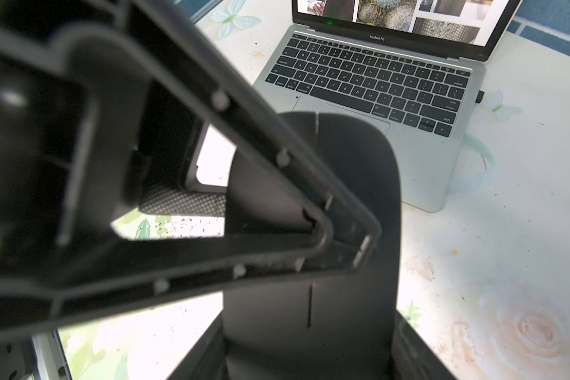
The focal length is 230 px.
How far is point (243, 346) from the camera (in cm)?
7.1
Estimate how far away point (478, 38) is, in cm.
30.2
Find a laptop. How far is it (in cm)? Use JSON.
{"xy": [391, 68], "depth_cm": 34.2}
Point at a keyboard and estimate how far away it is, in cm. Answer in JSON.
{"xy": [400, 89], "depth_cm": 32.4}
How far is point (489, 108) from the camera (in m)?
0.29
